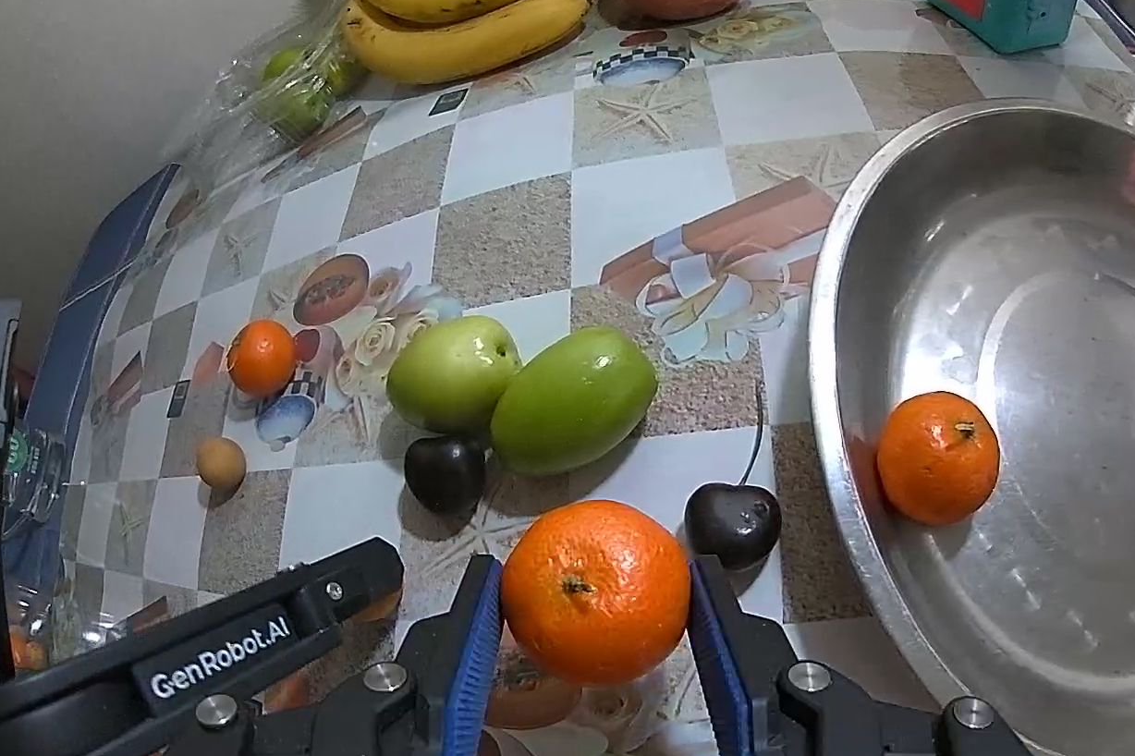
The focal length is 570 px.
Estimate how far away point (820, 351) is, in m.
0.143
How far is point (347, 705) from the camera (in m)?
0.070
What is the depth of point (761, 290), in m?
0.188
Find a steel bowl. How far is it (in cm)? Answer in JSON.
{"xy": [1025, 259], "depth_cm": 15.7}
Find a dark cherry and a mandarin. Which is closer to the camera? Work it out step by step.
Dark cherry: pixel (732, 526), depth ≈ 14.8 cm
Mandarin: pixel (593, 589), depth ≈ 10.2 cm
Compare the depths: 10.2 < 14.8
Closer: mandarin
